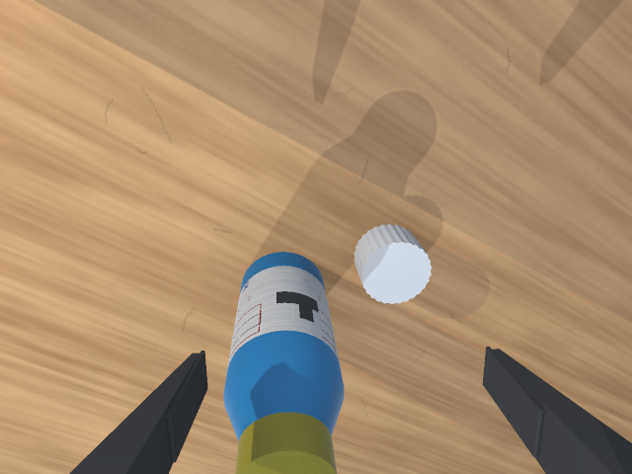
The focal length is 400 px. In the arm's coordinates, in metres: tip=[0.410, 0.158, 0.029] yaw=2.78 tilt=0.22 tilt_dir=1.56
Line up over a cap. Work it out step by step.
Cap: pixel (391, 264)
Going straight down, the gripper lands at: (317, 236)
Gap right in the image ≈ 0.033 m
Gap up in the image ≈ -0.006 m
Image right, in the arm's axes = (cos(yaw), sin(yaw)) = (cos(2.78), sin(2.78)) = (-0.935, 0.354)
Image up, in the arm's axes = (-sin(yaw), cos(yaw)) = (-0.354, -0.935)
Move = gap right · image right + gap up · image up = 0.033 · (-0.935, 0.354) + (-0.006) · (-0.354, -0.935) = (-0.029, 0.017) m
Goal = tip + move = (0.410, 0.158) + (-0.029, 0.017) = (0.381, 0.175) m
Length of the move = √((-0.029)² + 0.017²) = 0.034 m
Lined up before moving (within 0.02 m)? 0.034 ≥ 0.02, so no
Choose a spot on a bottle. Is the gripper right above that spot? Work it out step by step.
Bottle: pixel (283, 370)
Going straight down, the gripper lands at: (317, 236)
Gap right in the image ≈ -0.019 m
Gap up in the image ≈ -0.010 m
Image right, in the arm's axes = (cos(yaw), sin(yaw)) = (cos(2.78), sin(2.78)) = (-0.935, 0.354)
Image up, in the arm's axes = (-sin(yaw), cos(yaw)) = (-0.354, -0.935)
Move = gap right · image right + gap up · image up = -0.019 · (-0.935, 0.354) + (-0.010) · (-0.354, -0.935) = (0.021, 0.003) m
Goal = tip + move = (0.410, 0.158) + (0.021, 0.003) = (0.431, 0.161) m
Length of the move = √(0.021² + 0.003²) = 0.021 m
Lined up (within 0.02 m)? 0.021 ≥ 0.02, so no
